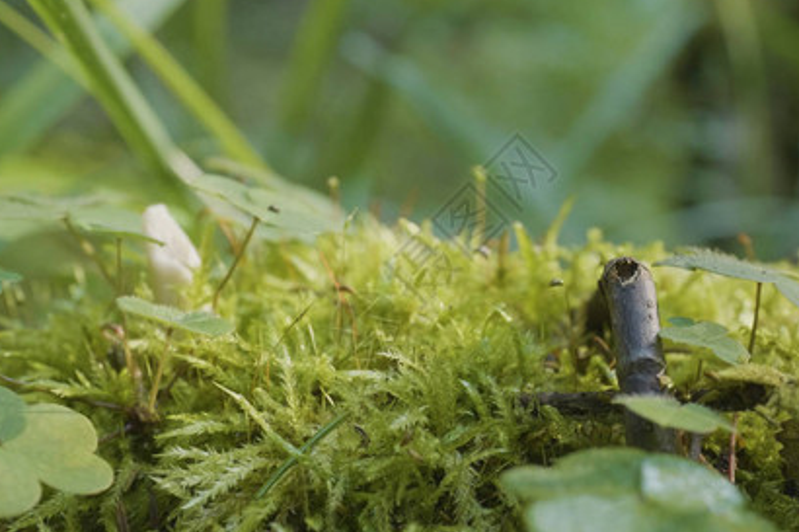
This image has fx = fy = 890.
### The plant stem at <234, 262>: how wide (m)? Tell me briefly.
0.001 meters wide.

### Report the depth value at the plant stem at <234, 262>. (Unit: m) Tell me briefly.
It's 0.134 meters away.

### Along its longest axis, how long is the round green leaf at <262, 205> (m)? Tell me briefly.
Roughly 0.024 meters at its longest.

### From this photo, how wide is the white mushroom (m)? Tell me briefly.
0.008 meters

### Of the two, the white mushroom and the green leaf at <766, 277>, which is closest to the camera? Tell me briefly.
Closer: the green leaf

### Can you tell how far the dark twig at <636, 345> is from the camera (m)? Tell me briefly.
0.108 meters.

### What is the true length of the white mushroom, not its size in pixels (m)? Tell me briefly.
close to 0.016 meters

